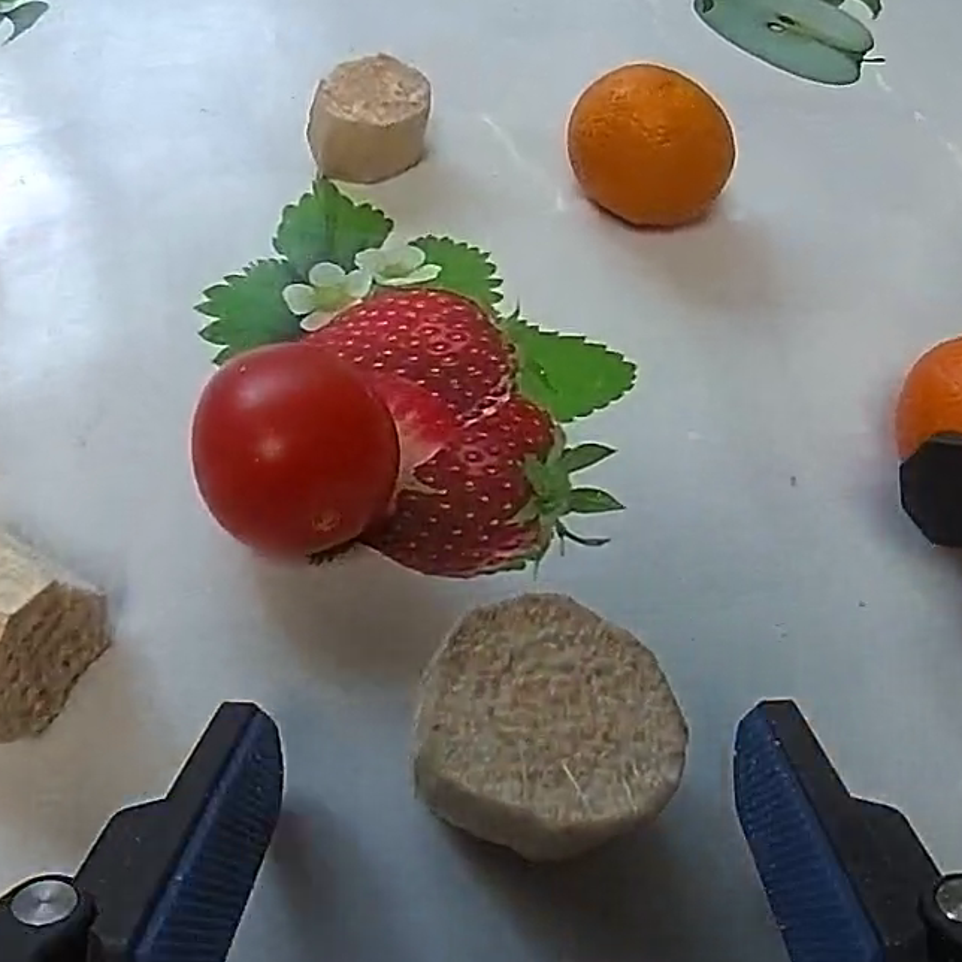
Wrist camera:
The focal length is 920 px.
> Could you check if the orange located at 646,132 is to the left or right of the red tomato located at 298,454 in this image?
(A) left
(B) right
B
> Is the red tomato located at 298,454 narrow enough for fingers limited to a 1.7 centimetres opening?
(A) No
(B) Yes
A
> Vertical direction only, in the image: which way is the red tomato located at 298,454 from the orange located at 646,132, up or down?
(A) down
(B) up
A
